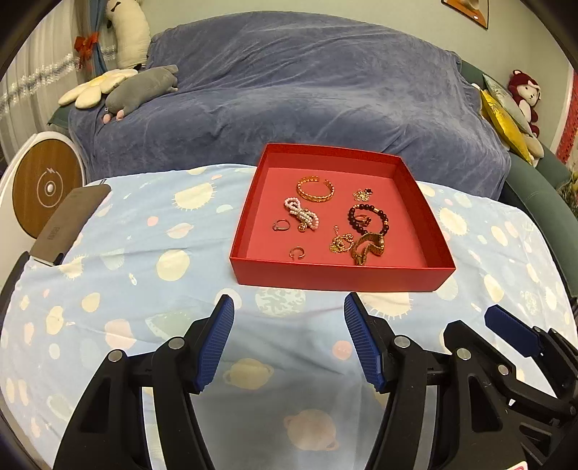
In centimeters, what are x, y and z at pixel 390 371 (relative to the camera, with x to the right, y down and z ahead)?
(3.5, 4.5, 6.3)

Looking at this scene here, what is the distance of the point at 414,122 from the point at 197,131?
2.745 ft

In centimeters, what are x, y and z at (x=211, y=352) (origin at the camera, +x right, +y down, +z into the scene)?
(-3.1, 4.4, 7.8)

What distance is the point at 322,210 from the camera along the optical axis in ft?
1.041

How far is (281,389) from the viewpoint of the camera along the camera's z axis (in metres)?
0.167

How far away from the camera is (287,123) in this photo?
27.41 inches

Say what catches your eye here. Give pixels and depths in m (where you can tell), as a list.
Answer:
- blue-grey throw (307, 90): 0.781 m
- pearl bow clip (302, 214): 0.291 m
- grey flat case (68, 224)
- gold bangle (314, 189)
- gold watch (369, 246): 0.266 m
- dark bead bracelet (369, 217)

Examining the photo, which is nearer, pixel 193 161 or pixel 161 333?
pixel 161 333

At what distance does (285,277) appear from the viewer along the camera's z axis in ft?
0.714

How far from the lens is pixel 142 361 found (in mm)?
64

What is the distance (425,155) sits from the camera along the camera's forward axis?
0.716 m

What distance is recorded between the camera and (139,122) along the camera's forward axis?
67.2 cm

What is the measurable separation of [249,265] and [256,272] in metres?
0.012

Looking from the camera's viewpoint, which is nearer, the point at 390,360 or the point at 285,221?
the point at 390,360

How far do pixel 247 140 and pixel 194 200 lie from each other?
50.5cm

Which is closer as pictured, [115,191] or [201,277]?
[201,277]

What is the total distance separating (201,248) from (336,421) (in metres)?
0.243

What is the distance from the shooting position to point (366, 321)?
3.52 inches
